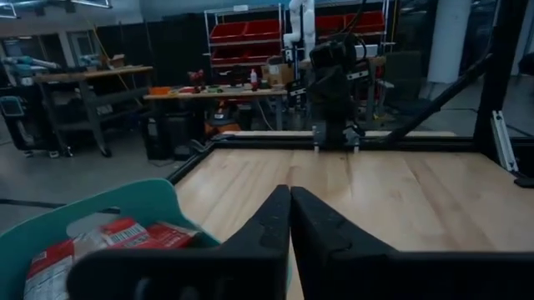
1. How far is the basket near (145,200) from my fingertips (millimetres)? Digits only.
300
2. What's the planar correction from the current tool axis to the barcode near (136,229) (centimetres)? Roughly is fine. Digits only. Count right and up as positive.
(-15, -12)
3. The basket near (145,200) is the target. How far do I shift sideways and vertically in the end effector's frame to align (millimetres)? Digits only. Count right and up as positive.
(-172, -123)
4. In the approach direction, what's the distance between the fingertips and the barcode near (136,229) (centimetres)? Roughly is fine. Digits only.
14
